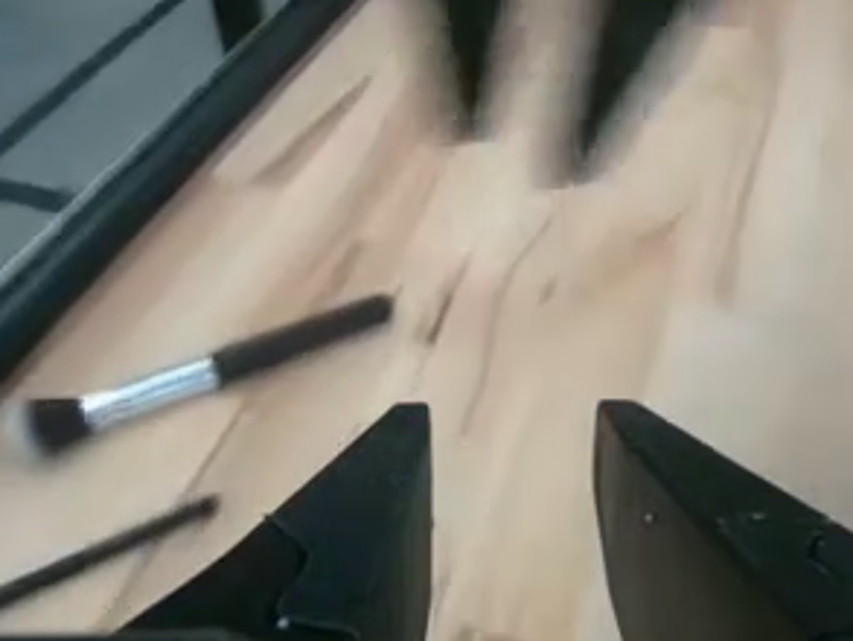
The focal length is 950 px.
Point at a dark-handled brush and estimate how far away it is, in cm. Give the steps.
Location: (62, 421)
Edge pixels: (18, 435), (386, 323)
Size in the image = √((386 - 18)² + (435 - 323)²) = 385 px
True size ≈ 13.3 cm
Depth = focal length · true size / size in the image = 950 · 13.3 / 385 = 32.8 cm
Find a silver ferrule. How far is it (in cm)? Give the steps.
Location: (190, 377)
Edge pixels: (85, 416), (214, 371)
Size in the image = √((214 - 85)² + (416 - 371)²) = 137 px
True size ≈ 4.7 cm
Depth = focal length · true size / size in the image = 950 · 4.7 / 137 = 32.6 cm
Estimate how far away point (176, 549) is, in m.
0.29
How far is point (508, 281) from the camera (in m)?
0.37
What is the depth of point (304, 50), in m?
0.52
